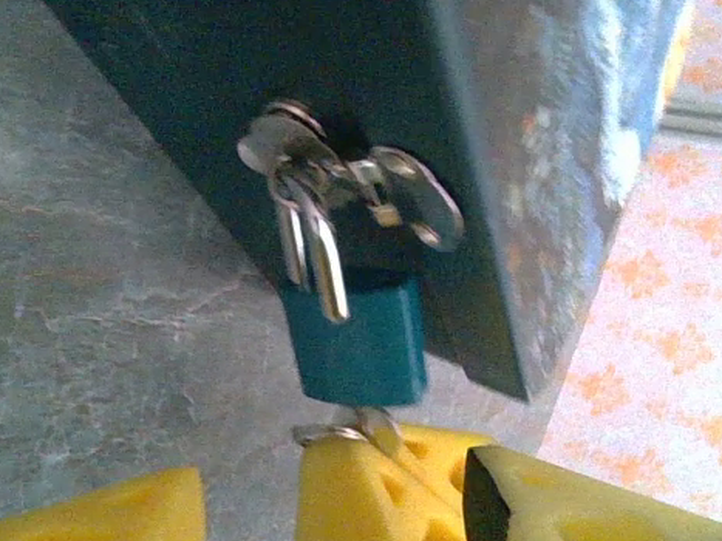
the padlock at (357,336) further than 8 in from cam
No
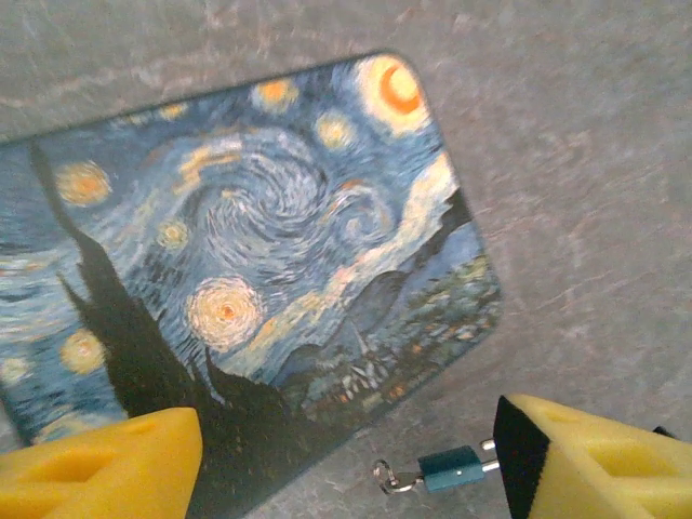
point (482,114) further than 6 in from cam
Yes
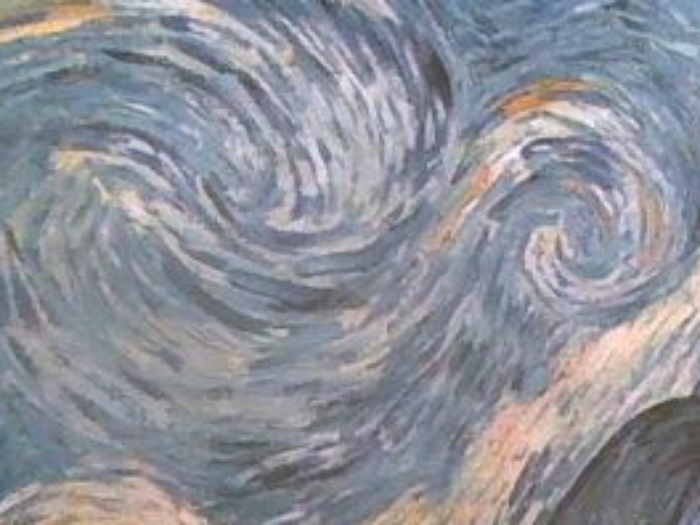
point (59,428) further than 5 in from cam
No
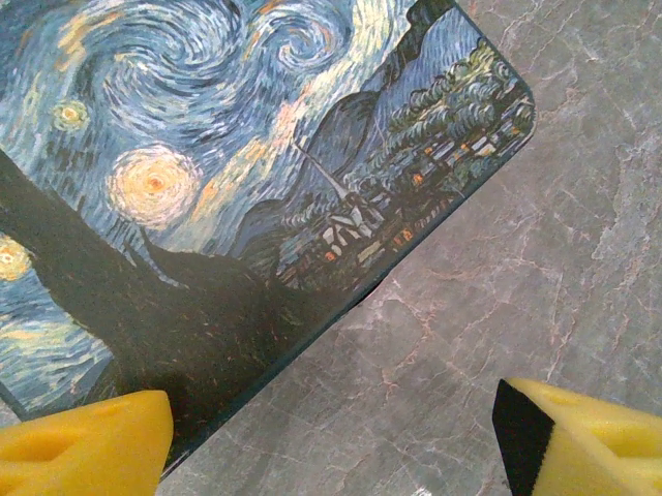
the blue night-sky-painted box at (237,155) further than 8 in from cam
No
